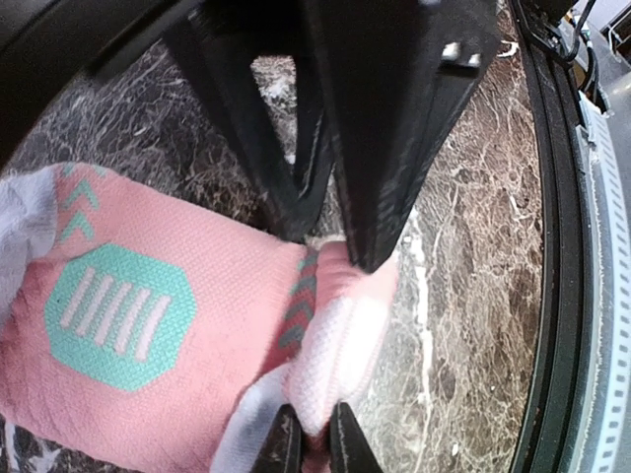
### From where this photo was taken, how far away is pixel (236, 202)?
130 mm

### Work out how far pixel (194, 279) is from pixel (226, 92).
63 mm

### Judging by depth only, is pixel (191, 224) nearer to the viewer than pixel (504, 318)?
yes

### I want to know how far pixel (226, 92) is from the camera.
72 mm

